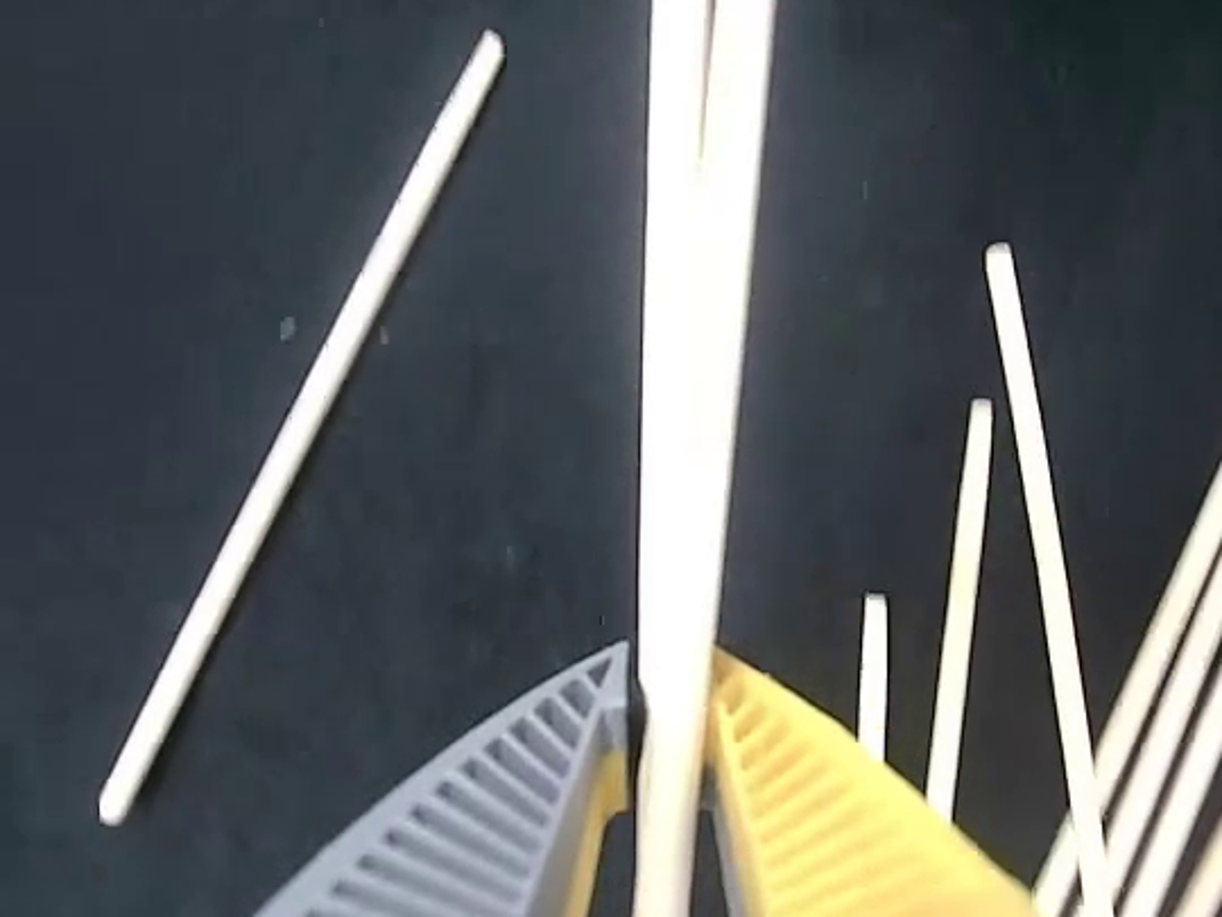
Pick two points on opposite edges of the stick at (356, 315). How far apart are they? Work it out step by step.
True size ≈ 19.4 cm
Edge pixels: (104, 820), (496, 36)
Apparent size = √((496 − 104)² + (820 − 36)²) = 877 px
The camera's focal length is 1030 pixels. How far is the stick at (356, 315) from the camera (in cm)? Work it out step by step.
Distance = focal length × true size ÷ apparent size = 1030 × 19.4 ÷ 877 = 22.8 cm
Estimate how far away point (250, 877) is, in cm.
22.7
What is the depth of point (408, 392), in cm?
22.8
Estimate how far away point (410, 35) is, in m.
0.228
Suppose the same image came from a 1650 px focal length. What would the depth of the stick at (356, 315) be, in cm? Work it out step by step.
Distance = focal length × true size ÷ apparent size = 1650 × 19.4 ÷ 877 = 36.5 cm
